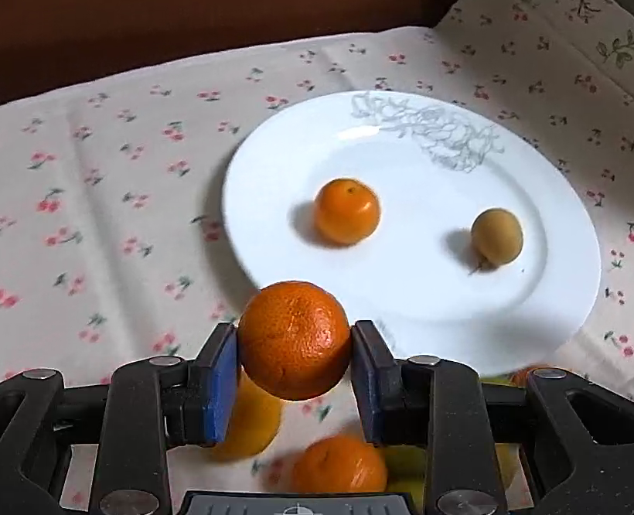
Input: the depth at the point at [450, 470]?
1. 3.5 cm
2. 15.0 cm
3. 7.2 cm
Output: 3
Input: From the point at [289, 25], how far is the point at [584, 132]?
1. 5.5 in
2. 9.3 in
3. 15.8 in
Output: 2
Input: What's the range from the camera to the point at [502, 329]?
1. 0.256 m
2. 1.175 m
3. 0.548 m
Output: 1
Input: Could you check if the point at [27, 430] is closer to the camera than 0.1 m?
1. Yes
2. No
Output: 1
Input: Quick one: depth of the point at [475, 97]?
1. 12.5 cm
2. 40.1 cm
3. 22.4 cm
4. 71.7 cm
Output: 2
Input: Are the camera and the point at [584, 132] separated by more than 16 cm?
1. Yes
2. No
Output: 1
